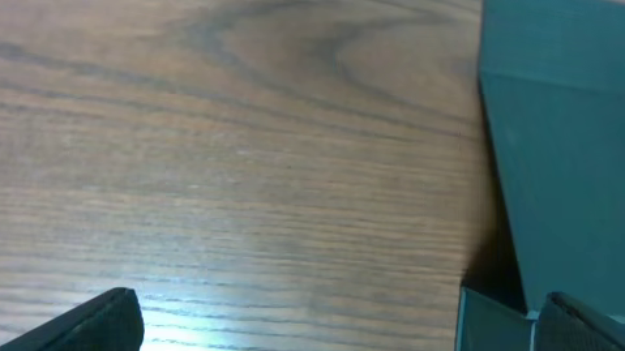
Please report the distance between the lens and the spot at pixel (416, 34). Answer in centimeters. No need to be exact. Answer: 31
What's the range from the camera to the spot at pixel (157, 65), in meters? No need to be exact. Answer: 0.29
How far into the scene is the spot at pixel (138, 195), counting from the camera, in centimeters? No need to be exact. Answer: 29
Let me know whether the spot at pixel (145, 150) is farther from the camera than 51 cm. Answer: nope
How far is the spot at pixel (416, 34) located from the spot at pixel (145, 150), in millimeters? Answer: 212
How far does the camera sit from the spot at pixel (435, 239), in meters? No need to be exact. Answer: 0.31
